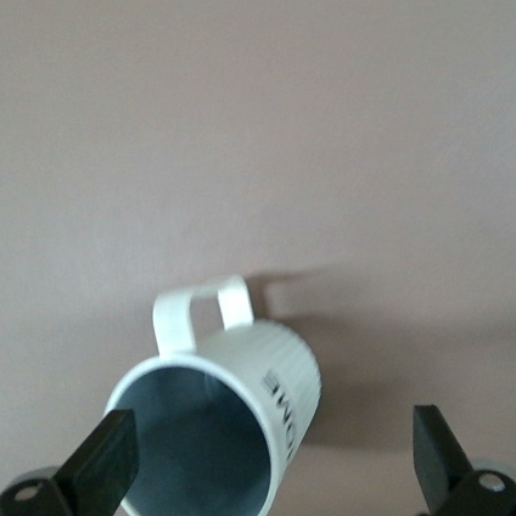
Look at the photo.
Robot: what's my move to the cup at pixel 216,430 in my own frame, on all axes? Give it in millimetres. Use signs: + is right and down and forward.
[-39, +52, +86]
